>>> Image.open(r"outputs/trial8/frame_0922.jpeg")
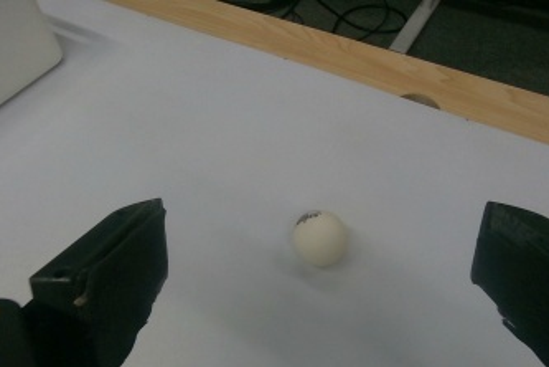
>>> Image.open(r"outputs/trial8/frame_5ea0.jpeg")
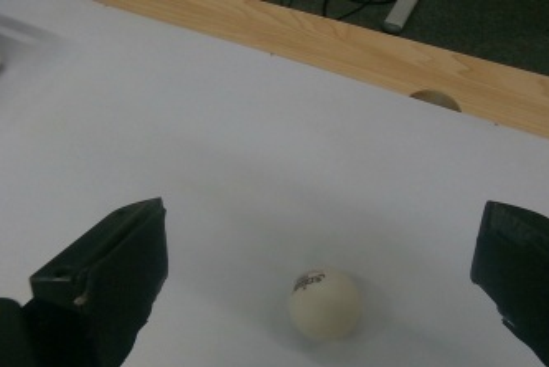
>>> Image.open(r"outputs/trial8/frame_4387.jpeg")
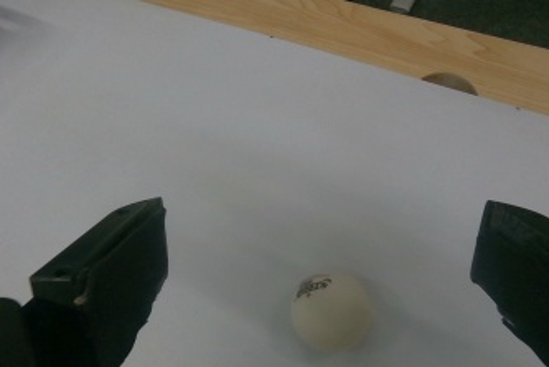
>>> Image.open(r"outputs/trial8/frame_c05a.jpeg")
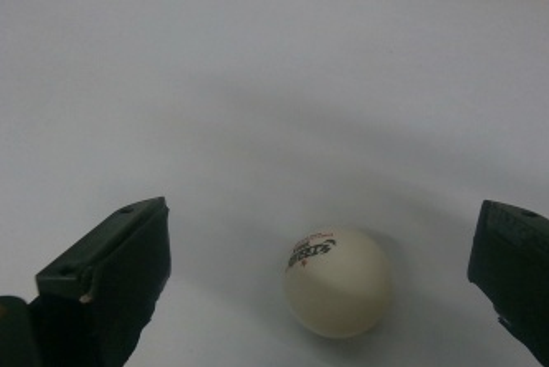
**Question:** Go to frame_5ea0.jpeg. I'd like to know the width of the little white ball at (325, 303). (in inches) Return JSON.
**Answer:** {"estimate_in": 1.6}

